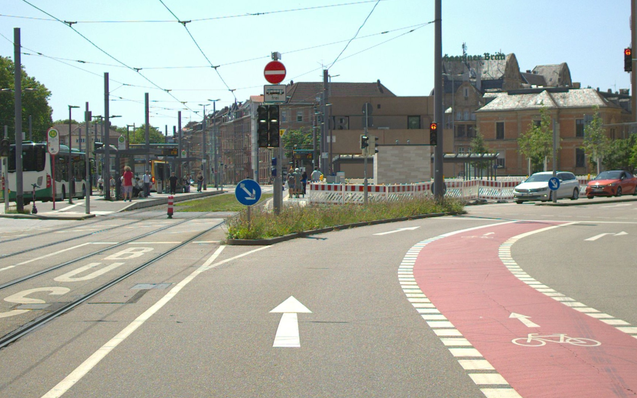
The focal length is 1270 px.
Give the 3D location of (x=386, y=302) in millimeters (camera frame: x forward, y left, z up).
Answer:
(16002, -852, -1291)

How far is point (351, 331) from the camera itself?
42.8ft

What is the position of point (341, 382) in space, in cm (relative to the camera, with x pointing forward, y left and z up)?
(984, -18, -141)

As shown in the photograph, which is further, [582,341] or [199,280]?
[199,280]

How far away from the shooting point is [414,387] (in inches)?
379

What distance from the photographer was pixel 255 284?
18627mm

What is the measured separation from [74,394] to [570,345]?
484cm

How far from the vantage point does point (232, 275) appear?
800 inches

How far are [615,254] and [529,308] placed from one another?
1141 cm

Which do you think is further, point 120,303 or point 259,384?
point 120,303

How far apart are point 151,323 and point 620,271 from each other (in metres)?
11.0

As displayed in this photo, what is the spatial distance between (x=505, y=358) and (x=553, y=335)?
1.74m

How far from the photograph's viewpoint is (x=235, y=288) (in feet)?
58.1

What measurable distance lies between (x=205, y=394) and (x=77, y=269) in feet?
41.9

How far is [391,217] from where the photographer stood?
3878 centimetres

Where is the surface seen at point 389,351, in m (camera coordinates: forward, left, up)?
(11.32, -0.63, -1.35)

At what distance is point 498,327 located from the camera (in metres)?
13.4

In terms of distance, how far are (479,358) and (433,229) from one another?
24.1 metres

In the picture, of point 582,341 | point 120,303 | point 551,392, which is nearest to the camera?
point 551,392

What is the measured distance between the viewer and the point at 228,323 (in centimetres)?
1369

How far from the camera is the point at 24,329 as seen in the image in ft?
43.1

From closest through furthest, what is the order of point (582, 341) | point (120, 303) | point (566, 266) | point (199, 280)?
point (582, 341), point (120, 303), point (199, 280), point (566, 266)

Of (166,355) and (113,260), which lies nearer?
(166,355)
